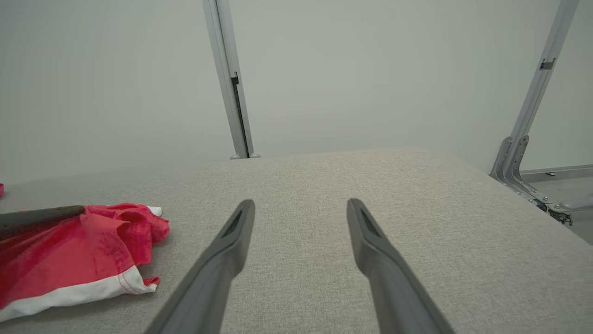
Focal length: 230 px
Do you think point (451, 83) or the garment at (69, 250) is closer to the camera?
the garment at (69, 250)

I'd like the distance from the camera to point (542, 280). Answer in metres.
0.198 metres

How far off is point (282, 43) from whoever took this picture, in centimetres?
64.3 centimetres

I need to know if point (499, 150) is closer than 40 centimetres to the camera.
no

